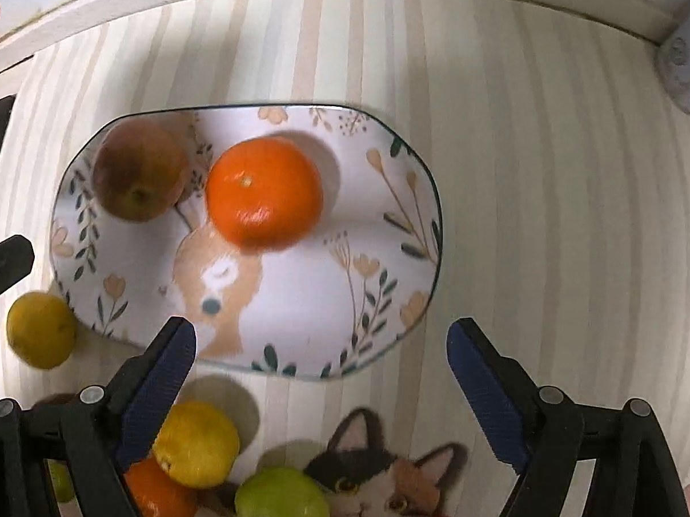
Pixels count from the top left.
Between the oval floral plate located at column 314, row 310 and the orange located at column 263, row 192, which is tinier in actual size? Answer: The orange.
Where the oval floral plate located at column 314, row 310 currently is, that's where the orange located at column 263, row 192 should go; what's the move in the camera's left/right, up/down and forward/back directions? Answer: Right 2.4 centimetres, down 6.7 centimetres, forward 3.5 centimetres.
